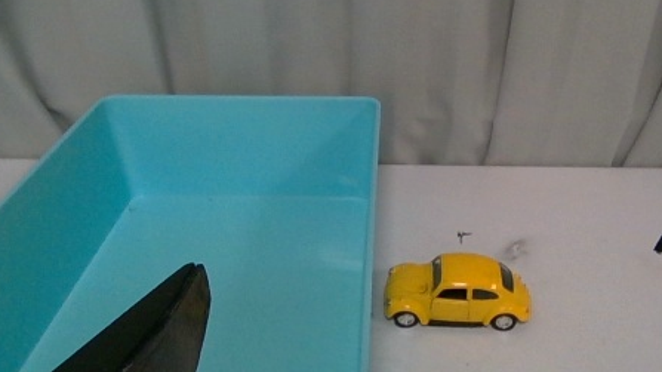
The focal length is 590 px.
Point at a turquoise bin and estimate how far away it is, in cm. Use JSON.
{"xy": [251, 187], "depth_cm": 54.6}
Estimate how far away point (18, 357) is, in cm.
38.6
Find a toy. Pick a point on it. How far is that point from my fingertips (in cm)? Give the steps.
Where the fingertips would meet: at (435, 268), depth ≈ 10.2 cm
Toy: at (461, 289), depth ≈ 41.3 cm
Ahead = object depth − fingertip depth = 41.3 − 10.2 = 31.1 cm
Right of the fingertips ≈ 4.6 cm
Down from the fingertips ≈ 8.1 cm
Straight-line distance = √(ahead² + right² + down²) = √(31.1² + 4.6² + 8.1²) = 32.5 cm
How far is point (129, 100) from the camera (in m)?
0.502
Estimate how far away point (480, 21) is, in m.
0.504
